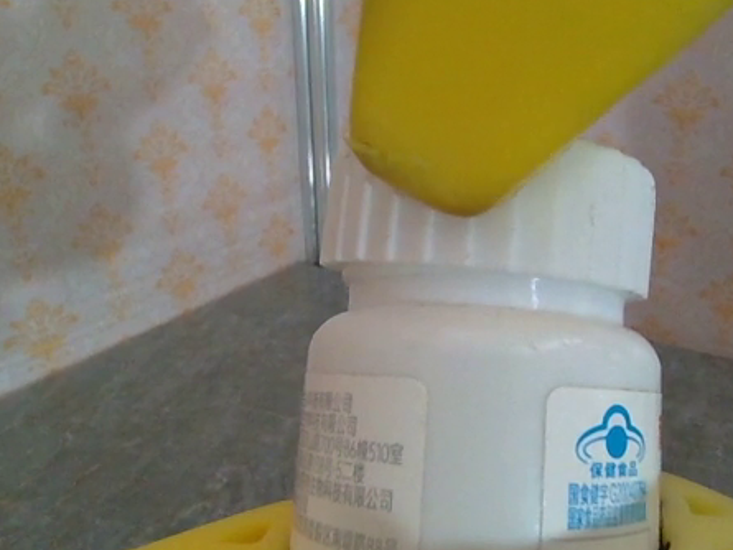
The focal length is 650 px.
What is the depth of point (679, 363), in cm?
58.6
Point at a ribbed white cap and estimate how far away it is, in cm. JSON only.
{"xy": [578, 221], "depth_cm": 6.6}
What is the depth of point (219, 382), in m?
0.527
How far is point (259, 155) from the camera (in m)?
0.716
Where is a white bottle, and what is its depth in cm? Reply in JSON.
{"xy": [480, 458], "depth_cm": 5.9}
